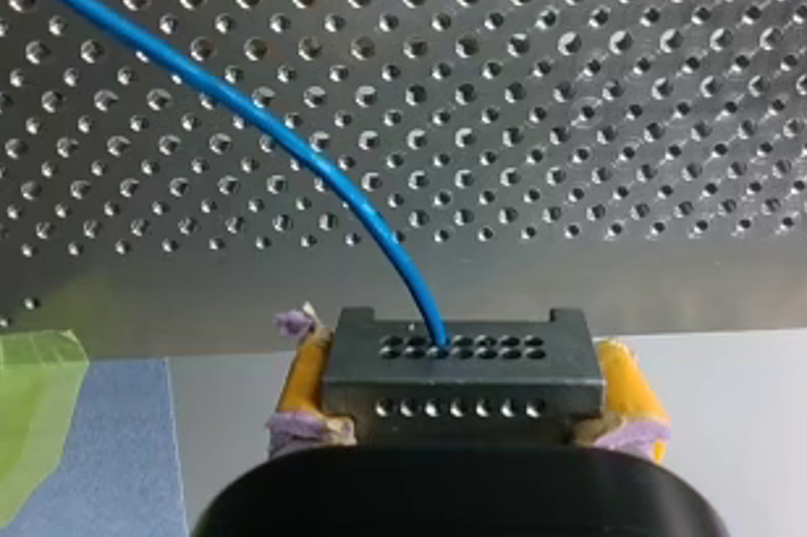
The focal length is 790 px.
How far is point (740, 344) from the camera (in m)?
0.625
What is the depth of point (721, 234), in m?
0.369
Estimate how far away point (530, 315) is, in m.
0.391
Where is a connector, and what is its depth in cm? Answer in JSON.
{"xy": [457, 362], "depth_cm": 12.6}
